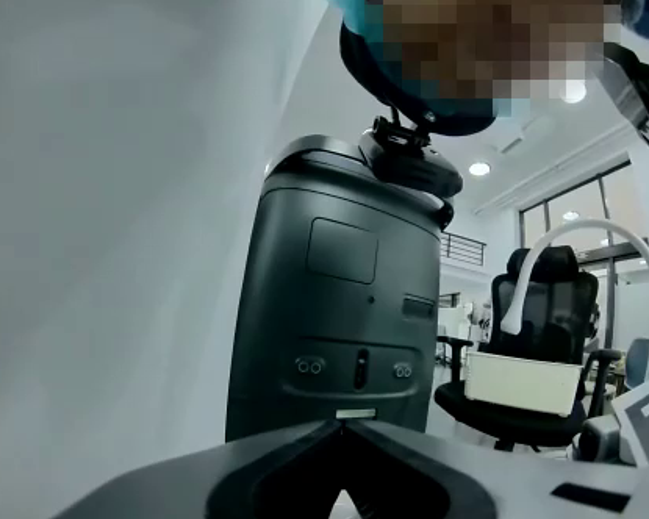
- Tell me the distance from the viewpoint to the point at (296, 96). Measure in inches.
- Looks like 177.3 inches.
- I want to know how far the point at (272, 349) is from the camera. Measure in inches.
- That's 16.5 inches.
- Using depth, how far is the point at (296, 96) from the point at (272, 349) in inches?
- Roughly 212.9 inches in a straight line.
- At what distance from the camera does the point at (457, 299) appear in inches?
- I'd estimate 226.6 inches.
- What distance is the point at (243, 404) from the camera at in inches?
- Roughly 15.5 inches from the viewpoint.
